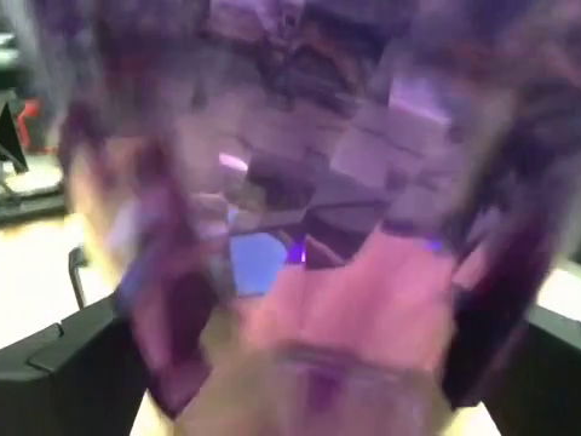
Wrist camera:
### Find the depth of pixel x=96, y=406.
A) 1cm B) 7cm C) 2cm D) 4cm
B

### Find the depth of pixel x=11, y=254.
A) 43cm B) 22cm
A

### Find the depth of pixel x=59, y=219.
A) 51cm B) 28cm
A

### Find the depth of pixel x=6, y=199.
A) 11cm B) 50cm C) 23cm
B

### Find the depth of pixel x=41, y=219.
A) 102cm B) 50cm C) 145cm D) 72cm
B

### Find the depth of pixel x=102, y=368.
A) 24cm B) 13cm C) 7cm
C

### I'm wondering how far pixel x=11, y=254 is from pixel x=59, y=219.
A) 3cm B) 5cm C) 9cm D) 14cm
C

